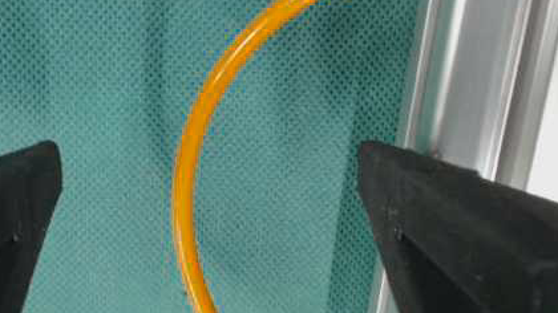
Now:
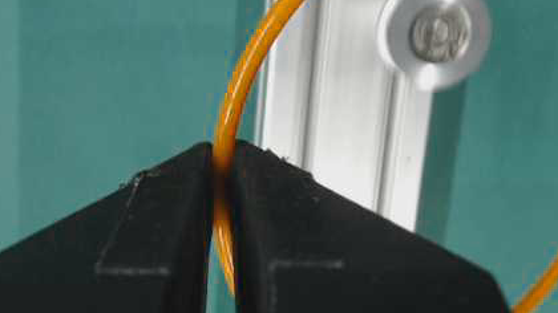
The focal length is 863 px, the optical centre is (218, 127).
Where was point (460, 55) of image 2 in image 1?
out of view
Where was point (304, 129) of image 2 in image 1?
out of view
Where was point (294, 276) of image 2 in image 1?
on the gripper
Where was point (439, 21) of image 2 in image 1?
out of view
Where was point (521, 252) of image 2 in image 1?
out of view
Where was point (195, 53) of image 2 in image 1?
out of view
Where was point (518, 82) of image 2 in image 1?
out of view
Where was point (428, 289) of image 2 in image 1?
on the gripper
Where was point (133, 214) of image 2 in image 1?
on the gripper
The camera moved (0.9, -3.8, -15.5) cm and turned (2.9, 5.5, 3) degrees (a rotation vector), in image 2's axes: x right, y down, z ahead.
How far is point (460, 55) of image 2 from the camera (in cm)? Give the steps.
In image 1: out of view, so can't triangulate
Estimated depth ~ 26.4 cm
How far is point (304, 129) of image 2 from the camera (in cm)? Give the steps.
In image 1: out of view, so can't triangulate
Estimated depth ~ 31.0 cm
